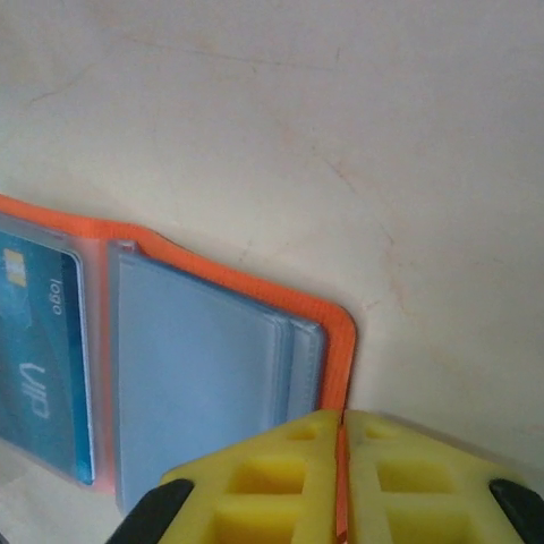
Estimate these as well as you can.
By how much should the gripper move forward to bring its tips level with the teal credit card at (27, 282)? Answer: 4.8 cm
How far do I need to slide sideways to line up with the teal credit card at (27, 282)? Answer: 9.4 cm left
